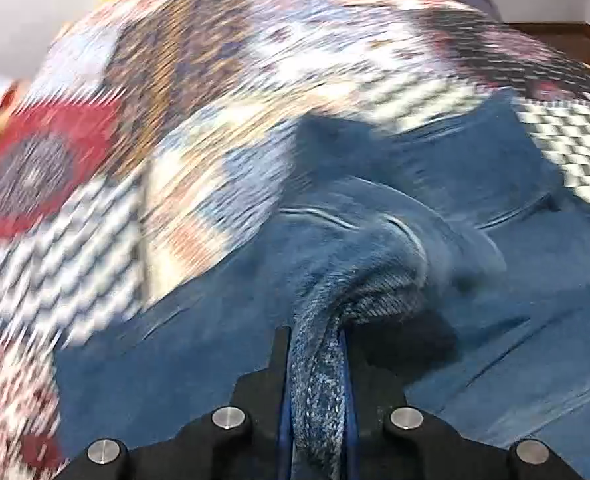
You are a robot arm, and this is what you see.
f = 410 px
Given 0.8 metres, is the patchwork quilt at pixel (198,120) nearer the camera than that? yes
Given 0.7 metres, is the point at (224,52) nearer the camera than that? yes
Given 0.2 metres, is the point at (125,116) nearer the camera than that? no
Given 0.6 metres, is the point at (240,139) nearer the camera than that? yes
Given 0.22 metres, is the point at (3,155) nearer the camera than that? no
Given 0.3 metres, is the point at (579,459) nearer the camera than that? yes
